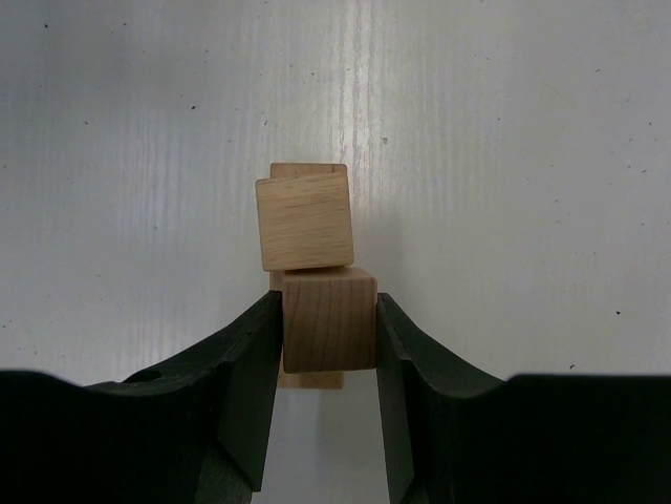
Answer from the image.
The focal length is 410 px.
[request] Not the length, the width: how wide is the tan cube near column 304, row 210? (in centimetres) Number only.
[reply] 2.9
